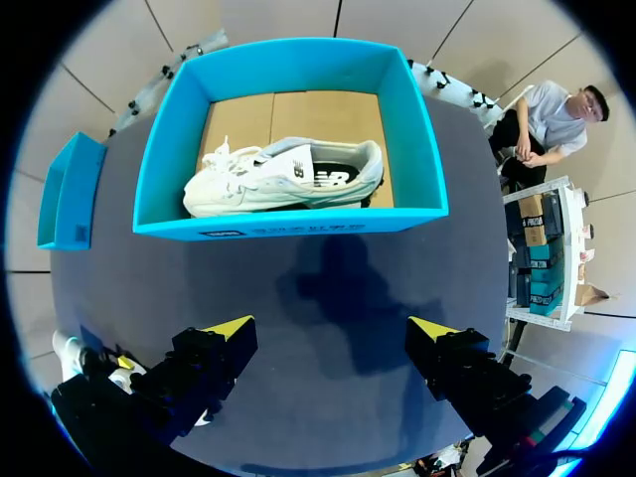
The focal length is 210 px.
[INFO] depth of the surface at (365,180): 231 mm.
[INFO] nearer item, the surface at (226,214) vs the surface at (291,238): The surface at (226,214).
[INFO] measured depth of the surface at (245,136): 320 mm.
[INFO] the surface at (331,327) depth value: 322 mm.
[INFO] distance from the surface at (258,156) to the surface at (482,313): 507 mm.
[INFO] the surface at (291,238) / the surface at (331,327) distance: 158 mm.
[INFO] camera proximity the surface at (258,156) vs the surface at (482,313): The surface at (258,156).
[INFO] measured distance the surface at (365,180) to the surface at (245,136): 245 mm.
